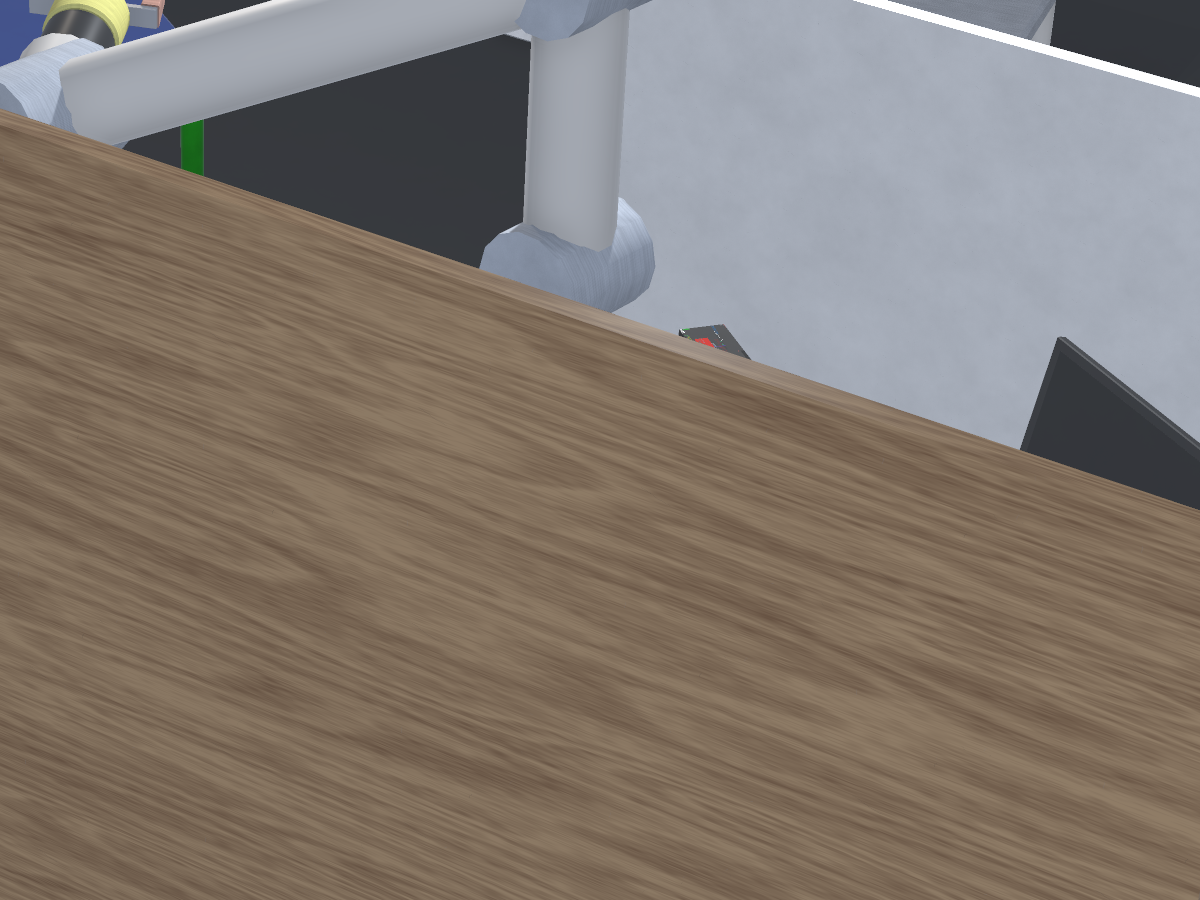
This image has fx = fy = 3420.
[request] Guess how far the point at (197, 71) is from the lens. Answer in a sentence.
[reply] Seen from the camera, the point at (197, 71) lies at a depth of 280 cm.
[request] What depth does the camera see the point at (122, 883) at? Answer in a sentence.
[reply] The range from the camera to the point at (122, 883) is 255 cm.
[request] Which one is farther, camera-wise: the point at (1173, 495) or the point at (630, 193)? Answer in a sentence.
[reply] Of the point at (1173, 495) and the point at (630, 193), the one sitting further away is the point at (630, 193).
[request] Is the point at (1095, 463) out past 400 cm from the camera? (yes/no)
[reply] No
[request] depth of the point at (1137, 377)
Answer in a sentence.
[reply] The depth at the point at (1137, 377) is 326 cm.
